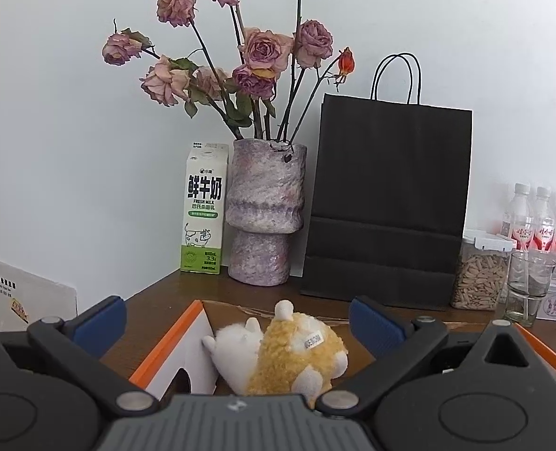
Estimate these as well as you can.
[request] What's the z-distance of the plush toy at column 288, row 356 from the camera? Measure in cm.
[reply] 20.4 cm
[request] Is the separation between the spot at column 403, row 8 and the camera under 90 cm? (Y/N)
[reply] Y
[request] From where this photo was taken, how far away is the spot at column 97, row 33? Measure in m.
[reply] 0.696 m
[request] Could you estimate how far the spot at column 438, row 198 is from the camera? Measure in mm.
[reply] 516 mm
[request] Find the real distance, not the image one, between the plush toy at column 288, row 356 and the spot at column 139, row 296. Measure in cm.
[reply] 34.4 cm
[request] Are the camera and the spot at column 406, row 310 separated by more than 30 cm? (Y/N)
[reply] Y
